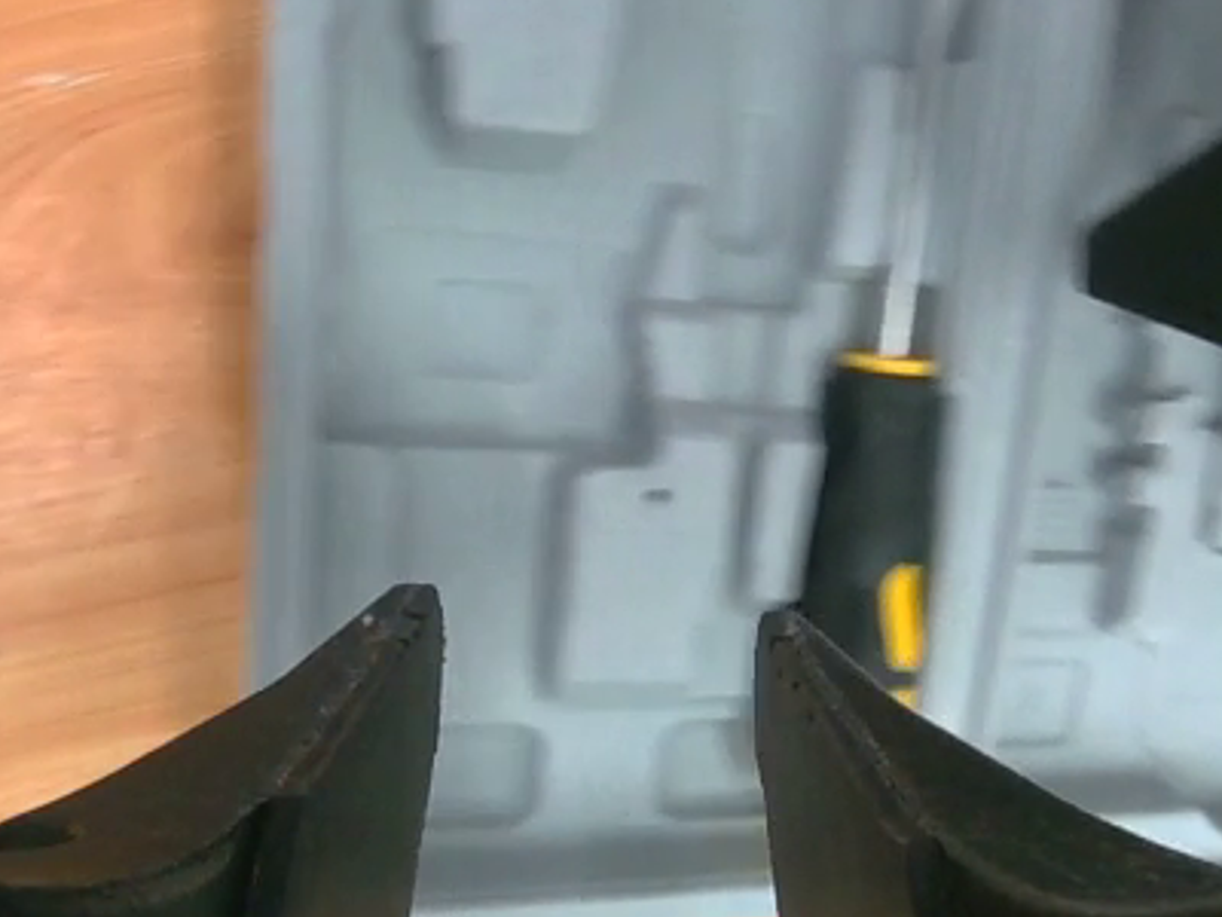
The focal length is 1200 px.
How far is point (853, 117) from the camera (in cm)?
19.7
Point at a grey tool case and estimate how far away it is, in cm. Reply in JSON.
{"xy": [591, 50], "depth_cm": 18.0}
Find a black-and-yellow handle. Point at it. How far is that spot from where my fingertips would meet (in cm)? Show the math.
Where the fingertips would meet: at (593, 630), depth ≈ 14.9 cm
Black-and-yellow handle: at (869, 563), depth ≈ 20.1 cm
Forward = object depth − fingertip depth = 20.1 − 14.9 = 5.2 cm
Right of the fingertips ≈ 4.6 cm
Down from the fingertips ≈ -0.5 cm
Total distance = √(forward² + right² + down²) = √(5.2² + 4.6² + (-0.5)²) = 7.0 cm
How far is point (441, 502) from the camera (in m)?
0.194
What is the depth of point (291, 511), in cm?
17.9
